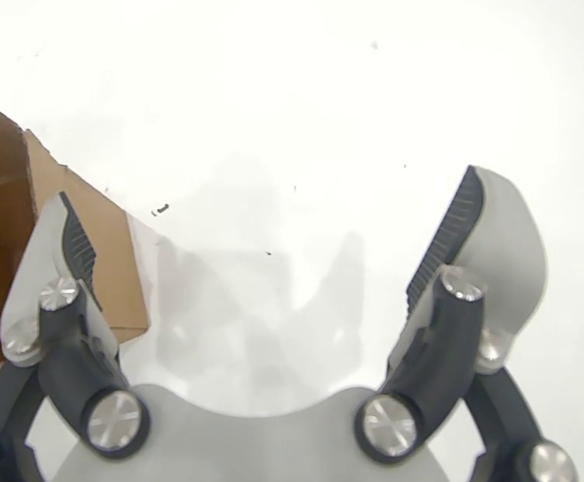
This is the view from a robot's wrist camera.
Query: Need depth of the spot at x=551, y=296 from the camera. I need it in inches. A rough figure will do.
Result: 10 inches
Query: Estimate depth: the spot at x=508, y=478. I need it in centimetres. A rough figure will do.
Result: 8 centimetres
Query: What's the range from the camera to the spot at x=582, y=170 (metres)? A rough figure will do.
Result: 0.27 metres
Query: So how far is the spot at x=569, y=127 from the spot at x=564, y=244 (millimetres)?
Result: 92 millimetres
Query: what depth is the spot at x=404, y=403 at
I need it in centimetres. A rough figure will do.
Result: 7 centimetres
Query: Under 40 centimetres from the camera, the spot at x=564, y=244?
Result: Yes
